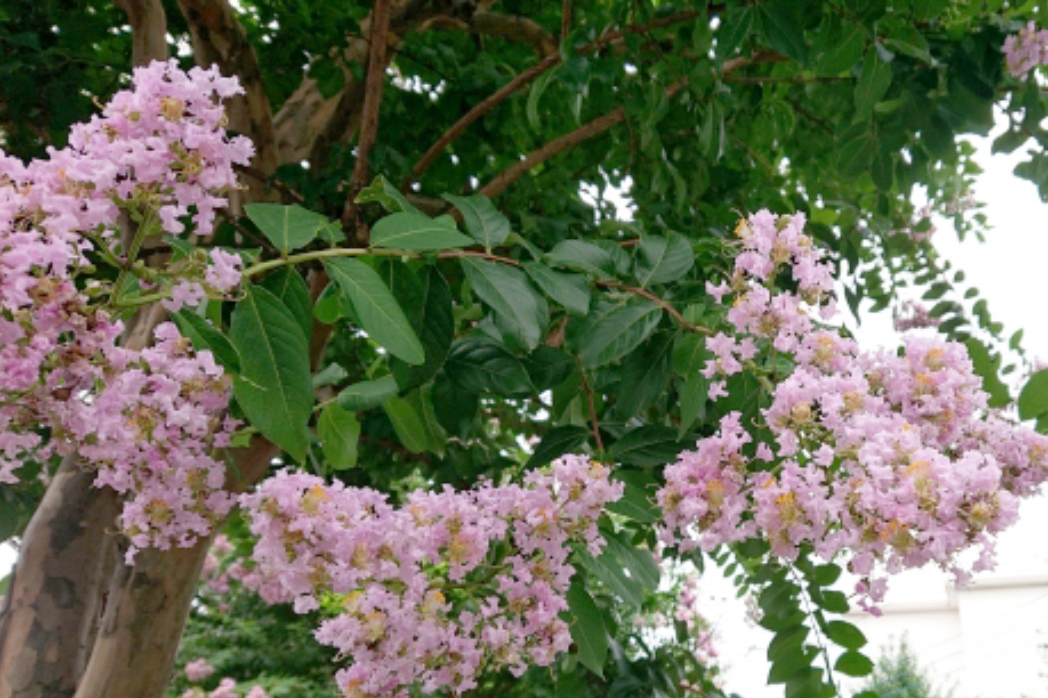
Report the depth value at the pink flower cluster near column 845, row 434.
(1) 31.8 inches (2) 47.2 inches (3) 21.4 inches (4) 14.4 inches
3
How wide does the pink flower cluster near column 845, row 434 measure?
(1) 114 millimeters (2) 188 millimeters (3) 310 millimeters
1
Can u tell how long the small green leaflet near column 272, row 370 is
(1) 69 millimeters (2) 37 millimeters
1
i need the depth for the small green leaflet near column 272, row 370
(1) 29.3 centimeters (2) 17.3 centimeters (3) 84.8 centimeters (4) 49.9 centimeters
4
